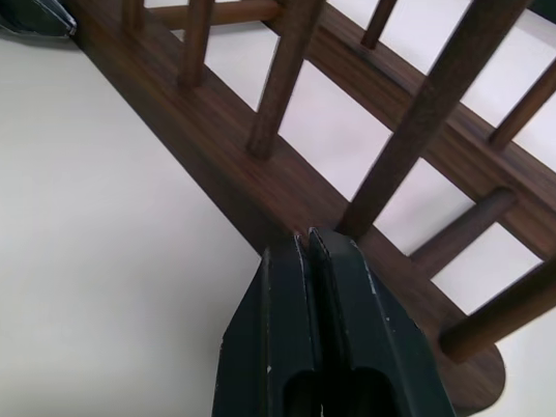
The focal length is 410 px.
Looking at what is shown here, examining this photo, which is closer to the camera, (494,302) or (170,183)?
(494,302)

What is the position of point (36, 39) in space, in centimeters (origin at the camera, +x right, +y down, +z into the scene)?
(-10.4, -7.2, 17.2)

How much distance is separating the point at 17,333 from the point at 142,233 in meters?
0.042

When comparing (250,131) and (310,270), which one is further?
(250,131)

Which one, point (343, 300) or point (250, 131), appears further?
point (250, 131)

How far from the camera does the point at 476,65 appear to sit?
0.258ft

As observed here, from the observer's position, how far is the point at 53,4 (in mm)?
165

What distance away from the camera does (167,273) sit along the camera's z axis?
0.117m

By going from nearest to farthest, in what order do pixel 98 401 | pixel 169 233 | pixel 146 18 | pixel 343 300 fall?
pixel 343 300, pixel 98 401, pixel 169 233, pixel 146 18

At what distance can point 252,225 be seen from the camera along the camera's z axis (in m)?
0.130

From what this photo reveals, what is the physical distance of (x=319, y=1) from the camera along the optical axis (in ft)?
0.335

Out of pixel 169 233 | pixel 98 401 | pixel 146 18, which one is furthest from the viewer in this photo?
pixel 146 18

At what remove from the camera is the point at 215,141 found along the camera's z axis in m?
0.141

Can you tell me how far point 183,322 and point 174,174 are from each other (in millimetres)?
54

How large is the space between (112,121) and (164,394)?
0.331 ft

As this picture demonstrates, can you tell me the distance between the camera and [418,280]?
0.382ft

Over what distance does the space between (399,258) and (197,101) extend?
9.1cm

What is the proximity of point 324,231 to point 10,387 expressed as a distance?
0.258 ft

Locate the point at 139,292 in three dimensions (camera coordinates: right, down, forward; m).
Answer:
(-0.039, 0.023, 0.112)

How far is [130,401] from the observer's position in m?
0.093

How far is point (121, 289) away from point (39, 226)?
32mm

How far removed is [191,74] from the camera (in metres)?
0.151

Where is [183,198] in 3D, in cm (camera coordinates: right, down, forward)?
(-3.1, -0.3, 13.6)
